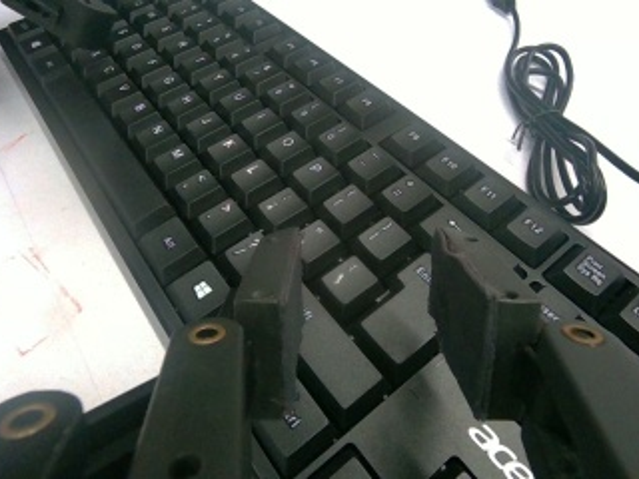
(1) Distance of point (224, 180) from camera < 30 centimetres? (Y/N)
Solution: Y
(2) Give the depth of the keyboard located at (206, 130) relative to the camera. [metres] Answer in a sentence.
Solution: The range from the camera to the keyboard located at (206, 130) is 0.180 metres.
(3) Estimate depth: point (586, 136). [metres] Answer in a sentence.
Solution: Point (586, 136) sits 0.166 metres from the camera.
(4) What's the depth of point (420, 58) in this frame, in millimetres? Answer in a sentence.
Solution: Point (420, 58) has a depth from the camera of 240 millimetres.
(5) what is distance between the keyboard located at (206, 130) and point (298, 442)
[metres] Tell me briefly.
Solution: Straight-line distance, the keyboard located at (206, 130) to point (298, 442): 0.126 metres.
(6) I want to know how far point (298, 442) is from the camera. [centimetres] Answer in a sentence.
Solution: In this image, the depth of point (298, 442) is roughly 11.1 centimetres.
